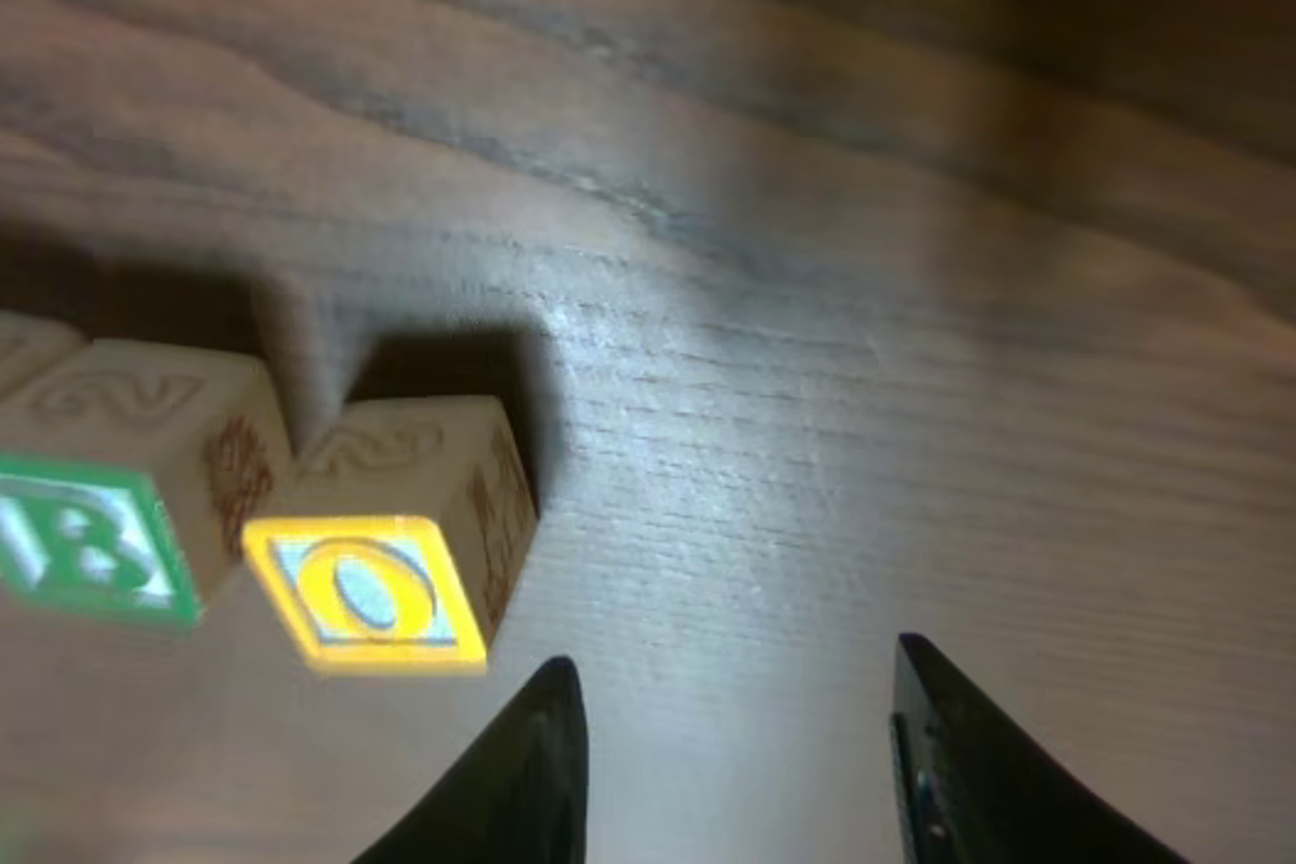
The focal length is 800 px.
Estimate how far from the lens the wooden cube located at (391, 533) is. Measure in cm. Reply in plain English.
That's 11 cm.
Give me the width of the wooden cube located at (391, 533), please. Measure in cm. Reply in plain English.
Looks like 4 cm.
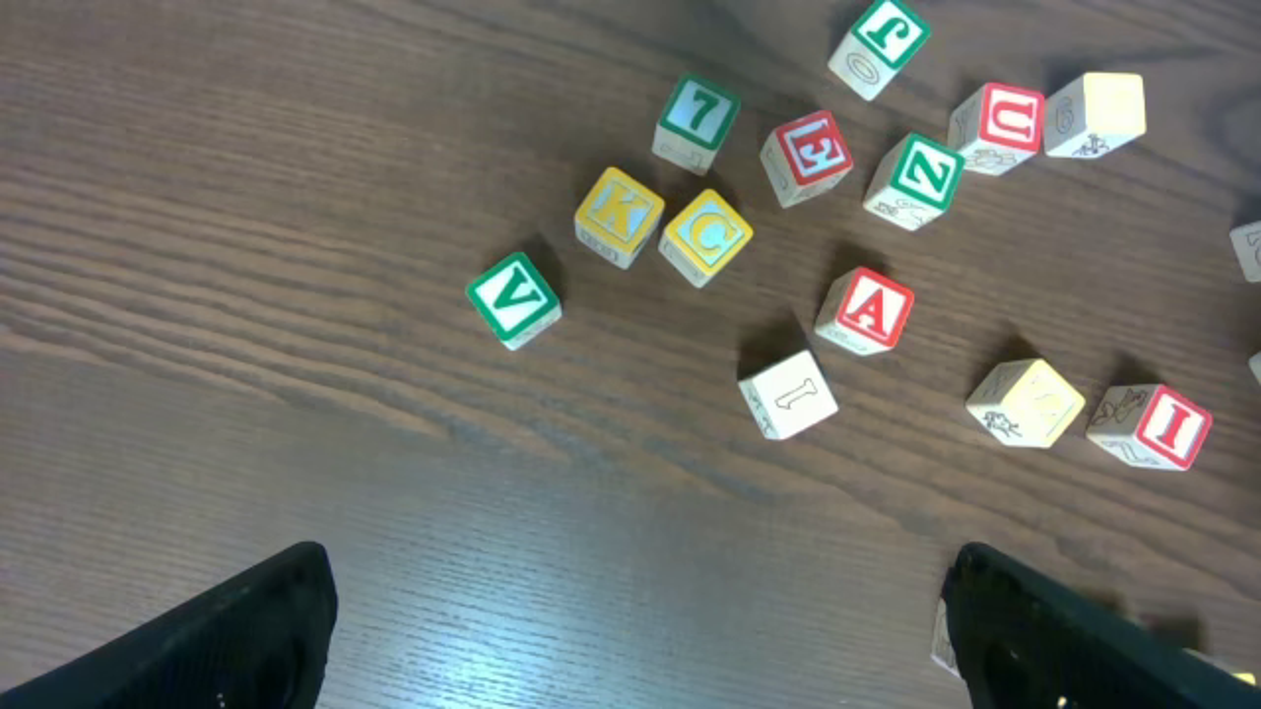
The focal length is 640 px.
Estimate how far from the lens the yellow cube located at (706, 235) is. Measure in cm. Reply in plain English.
That's 28 cm.
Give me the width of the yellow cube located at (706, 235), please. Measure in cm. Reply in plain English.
Looks like 4 cm.
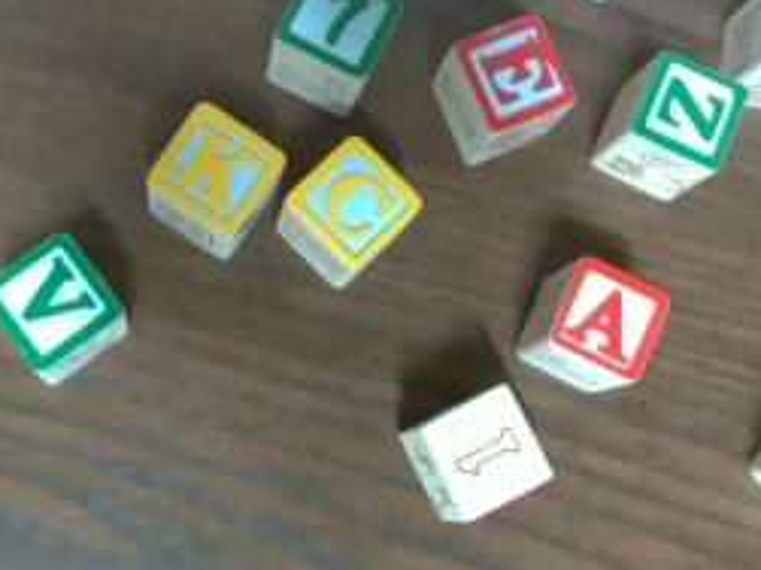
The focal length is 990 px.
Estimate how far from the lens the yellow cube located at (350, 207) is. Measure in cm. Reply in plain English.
That's 28 cm.
